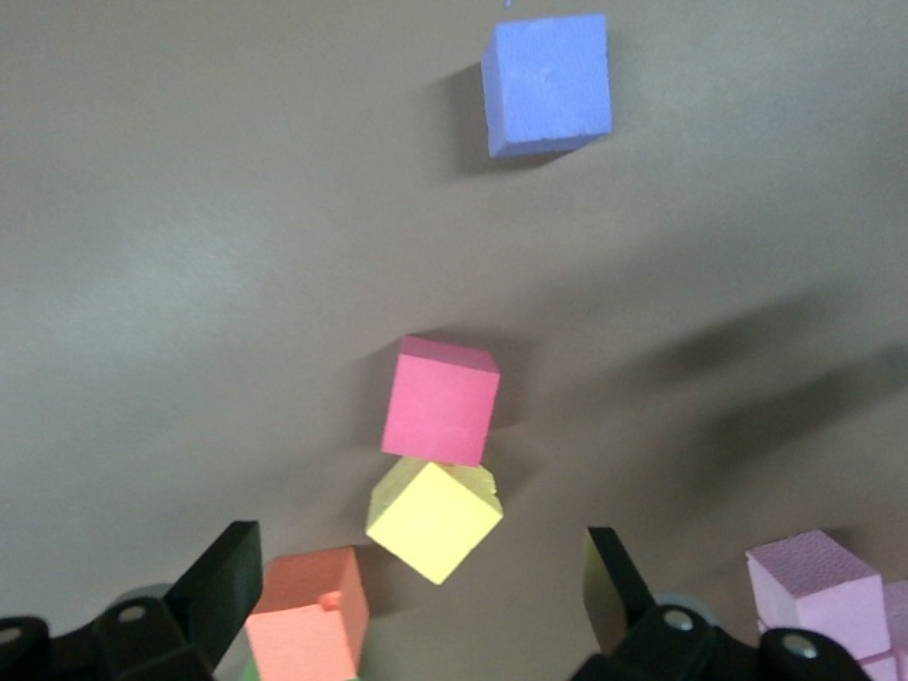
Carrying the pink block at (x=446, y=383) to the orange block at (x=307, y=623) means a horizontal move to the left in the frame.
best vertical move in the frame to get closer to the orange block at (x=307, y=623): down
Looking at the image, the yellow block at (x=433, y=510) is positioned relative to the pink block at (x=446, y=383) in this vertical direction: down.
